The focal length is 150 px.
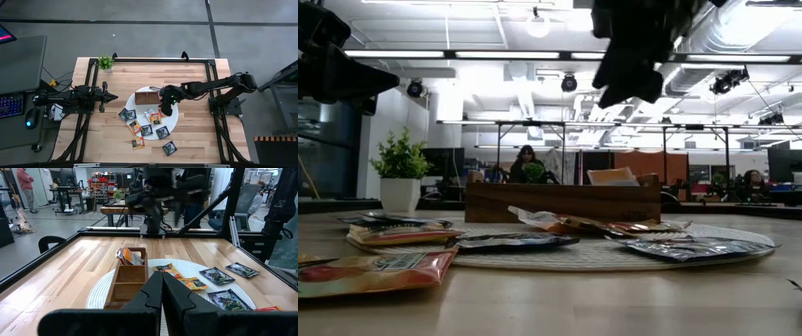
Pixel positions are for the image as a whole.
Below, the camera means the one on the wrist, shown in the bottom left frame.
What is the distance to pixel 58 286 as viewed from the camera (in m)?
0.377

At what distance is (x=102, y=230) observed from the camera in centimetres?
78.2

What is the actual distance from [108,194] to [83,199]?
92.1cm

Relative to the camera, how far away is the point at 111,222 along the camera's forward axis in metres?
1.469

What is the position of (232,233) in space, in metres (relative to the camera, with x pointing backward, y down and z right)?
(-0.672, -0.089, 0.369)

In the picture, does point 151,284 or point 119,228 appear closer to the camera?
point 151,284

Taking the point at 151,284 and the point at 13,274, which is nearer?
the point at 151,284

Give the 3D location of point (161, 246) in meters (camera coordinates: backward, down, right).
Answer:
(-0.634, -0.028, 0.046)

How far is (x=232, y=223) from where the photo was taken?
2.245 feet

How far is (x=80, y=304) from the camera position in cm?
32.1

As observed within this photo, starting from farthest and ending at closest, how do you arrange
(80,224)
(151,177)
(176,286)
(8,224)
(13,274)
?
(80,224), (8,224), (13,274), (151,177), (176,286)

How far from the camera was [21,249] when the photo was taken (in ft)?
7.946

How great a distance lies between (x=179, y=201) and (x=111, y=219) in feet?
3.957

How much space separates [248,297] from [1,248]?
3420 millimetres

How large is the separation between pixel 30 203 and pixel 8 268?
105.45 inches

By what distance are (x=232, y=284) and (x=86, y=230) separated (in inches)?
27.22

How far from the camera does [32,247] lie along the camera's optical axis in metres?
2.500

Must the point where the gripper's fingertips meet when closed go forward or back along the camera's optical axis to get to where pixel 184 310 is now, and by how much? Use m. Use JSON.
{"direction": "back", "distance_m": 0.050}

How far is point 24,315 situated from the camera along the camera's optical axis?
293mm

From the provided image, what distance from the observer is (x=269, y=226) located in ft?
2.282

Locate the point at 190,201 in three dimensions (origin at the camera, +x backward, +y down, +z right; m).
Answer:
(-0.354, -0.122, 0.095)

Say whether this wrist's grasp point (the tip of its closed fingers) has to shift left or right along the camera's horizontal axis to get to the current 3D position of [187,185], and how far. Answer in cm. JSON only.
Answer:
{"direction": "right", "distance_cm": 6.9}

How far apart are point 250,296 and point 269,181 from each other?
3.729m

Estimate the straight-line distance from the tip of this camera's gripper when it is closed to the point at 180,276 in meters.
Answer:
0.318

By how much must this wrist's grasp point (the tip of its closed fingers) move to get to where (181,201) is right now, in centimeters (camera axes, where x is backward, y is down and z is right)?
(-22.8, -13.6, 6.1)

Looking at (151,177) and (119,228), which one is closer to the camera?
(151,177)

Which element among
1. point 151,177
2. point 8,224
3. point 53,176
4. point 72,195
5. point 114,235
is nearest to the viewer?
point 151,177
